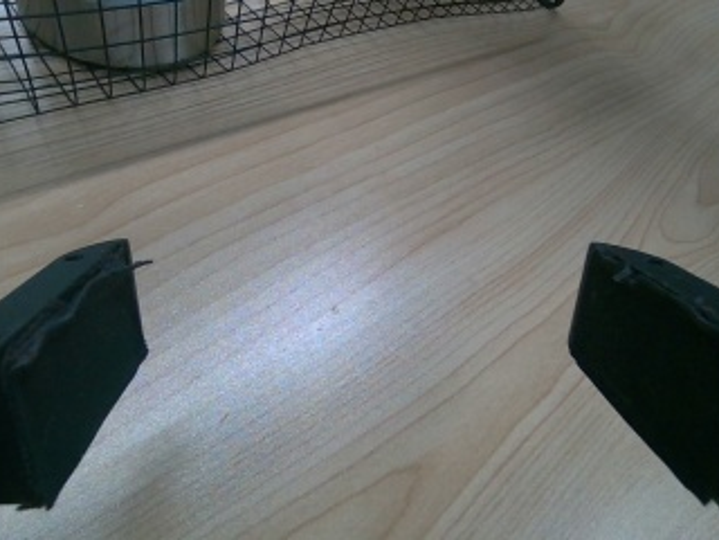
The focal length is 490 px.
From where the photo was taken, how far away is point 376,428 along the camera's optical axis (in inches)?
5.68

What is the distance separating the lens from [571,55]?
30.9cm

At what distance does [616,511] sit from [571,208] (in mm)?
126

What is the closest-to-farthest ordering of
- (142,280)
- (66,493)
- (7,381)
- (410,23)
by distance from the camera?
(7,381) < (66,493) < (142,280) < (410,23)

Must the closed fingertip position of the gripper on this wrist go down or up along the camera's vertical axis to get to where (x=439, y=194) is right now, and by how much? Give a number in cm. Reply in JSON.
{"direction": "up", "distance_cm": 3.8}

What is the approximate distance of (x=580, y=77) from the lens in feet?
0.973

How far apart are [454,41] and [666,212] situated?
14.3 cm

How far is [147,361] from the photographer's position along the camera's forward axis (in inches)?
5.35

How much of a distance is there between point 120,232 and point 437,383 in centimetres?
11.5

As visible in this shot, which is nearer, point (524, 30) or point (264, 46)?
point (264, 46)

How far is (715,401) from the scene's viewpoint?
0.224ft

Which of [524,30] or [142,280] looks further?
[524,30]

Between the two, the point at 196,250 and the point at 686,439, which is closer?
the point at 686,439

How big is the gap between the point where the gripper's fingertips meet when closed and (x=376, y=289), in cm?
5.9

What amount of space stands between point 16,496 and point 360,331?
0.357 ft

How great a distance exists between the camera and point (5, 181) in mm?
154

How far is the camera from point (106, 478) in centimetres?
11.7

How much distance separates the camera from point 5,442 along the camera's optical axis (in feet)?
0.197

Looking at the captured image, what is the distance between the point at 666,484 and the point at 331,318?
0.391 ft

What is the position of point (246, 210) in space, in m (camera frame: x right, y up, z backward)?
(-0.042, 0.022, -0.175)

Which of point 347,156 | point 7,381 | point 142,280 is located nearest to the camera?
point 7,381

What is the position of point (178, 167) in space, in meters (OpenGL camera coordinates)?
(-0.068, 0.038, -0.177)

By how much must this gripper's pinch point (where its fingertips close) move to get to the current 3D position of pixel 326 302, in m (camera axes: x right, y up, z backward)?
(-0.013, -0.005, -0.050)

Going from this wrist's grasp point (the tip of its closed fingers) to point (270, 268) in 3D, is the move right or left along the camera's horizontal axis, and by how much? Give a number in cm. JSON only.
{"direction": "left", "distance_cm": 3.3}

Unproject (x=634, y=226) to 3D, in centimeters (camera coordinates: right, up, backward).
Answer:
(12.5, 2.0, -23.1)

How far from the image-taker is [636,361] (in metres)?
0.082

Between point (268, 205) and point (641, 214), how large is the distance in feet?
0.575
